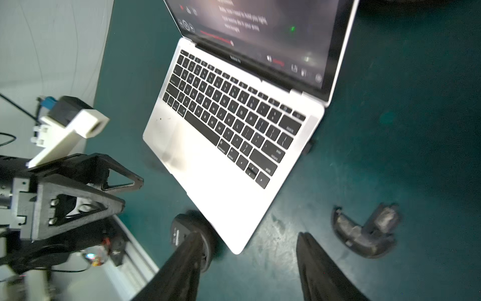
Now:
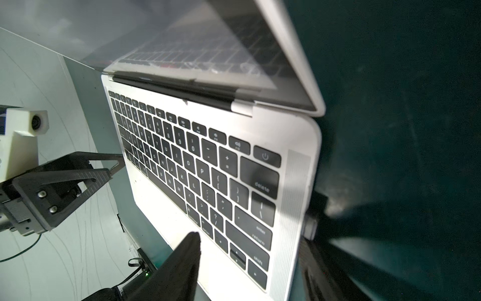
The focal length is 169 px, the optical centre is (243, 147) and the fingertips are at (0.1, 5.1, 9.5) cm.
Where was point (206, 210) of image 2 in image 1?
[240, 143]
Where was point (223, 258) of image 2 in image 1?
[239, 173]
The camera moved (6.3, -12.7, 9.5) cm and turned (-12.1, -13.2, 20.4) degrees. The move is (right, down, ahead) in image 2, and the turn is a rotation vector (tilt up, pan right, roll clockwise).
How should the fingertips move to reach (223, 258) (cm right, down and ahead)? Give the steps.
In image 1: (239, 173)
Lens distortion: small
Corrected for the turn = (239, 173) rotated by (12.1, 13.2, -20.4) degrees = (281, 131)
Shift in y = 131 − 258 = -127 px
Pixels from centre = 131 − 147 = -16 px
Depth = (focal length × move down − pixels from centre × move ahead) / shift = (169 × (-12.7) − (-16) × 9.5) / (-127) = (-2146.3 − (-152)) / (-127) = -1994.3 / (-127) = 15.7 cm
Right of the camera ≈ -1.9 cm
Down from the camera ≈ 9.6 cm
From the fingertips = (right, down, depth) − fingertips = (-1.9, 9.6, 15.7) − (0.1, 5.1, 9.5) = (-2.0, 4.5, 6.2) cm
Would closing now pinch that exact spot? no
